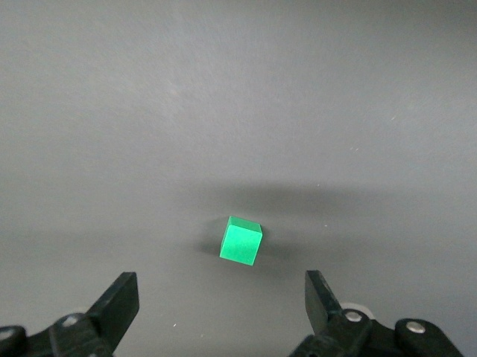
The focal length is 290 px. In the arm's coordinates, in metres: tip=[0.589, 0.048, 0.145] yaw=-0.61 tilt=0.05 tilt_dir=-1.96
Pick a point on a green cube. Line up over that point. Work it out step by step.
Green cube: at (241, 240)
Going straight down, the gripper lands at: (228, 229)
Error right in the picture ≈ 0.012 m
Error up in the picture ≈ -0.011 m
Picture right, in the arm's axes = (cos(yaw), sin(yaw)) = (cos(-0.61), sin(-0.61)) = (0.820, -0.573)
Picture up, in the arm's axes = (-sin(yaw), cos(yaw)) = (0.573, 0.820)
Move = error right · picture right + error up · picture up = 0.012 · (0.820, -0.573) + (-0.011) · (0.573, 0.820) = (0.004, -0.016) m
Goal = tip + move = (0.589, 0.048) + (0.004, -0.016) = (0.593, 0.032) m
Distance to move = √(0.004² + (-0.016)²) = 0.016 m
Lined up already (within 0.02 m)? 0.016 < 0.02, so yes
